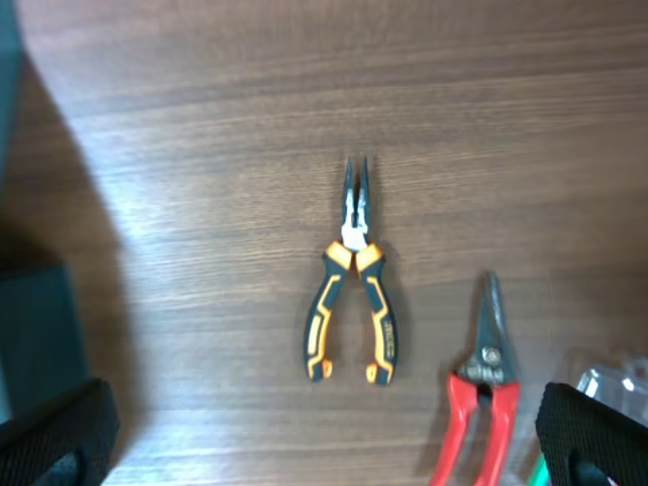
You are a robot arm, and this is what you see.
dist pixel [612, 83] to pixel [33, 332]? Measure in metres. 0.436
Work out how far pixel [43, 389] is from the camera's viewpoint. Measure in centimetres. 30.6
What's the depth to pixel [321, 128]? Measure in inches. 12.5
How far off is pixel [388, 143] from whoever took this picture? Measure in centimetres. 31.5
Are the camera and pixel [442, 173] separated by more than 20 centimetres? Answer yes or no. yes
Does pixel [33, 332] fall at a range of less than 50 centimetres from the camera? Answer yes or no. yes
